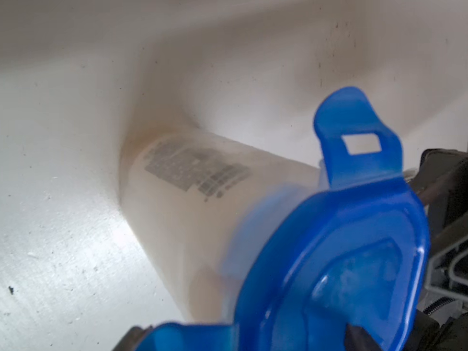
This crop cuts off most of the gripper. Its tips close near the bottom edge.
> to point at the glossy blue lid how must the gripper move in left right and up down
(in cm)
2.5 to the right, then 2.2 up
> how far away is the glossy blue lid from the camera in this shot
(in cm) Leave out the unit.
8.9
